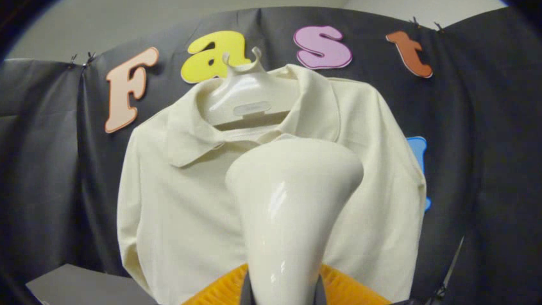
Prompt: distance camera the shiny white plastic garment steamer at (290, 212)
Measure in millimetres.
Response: 101

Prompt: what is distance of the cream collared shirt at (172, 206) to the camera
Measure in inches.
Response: 8.7

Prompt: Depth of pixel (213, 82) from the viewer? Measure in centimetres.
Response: 27.1

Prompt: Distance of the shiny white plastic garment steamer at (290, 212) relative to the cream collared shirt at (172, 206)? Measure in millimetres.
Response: 178

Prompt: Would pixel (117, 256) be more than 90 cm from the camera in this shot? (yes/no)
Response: no

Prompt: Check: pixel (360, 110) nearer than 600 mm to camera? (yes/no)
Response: yes

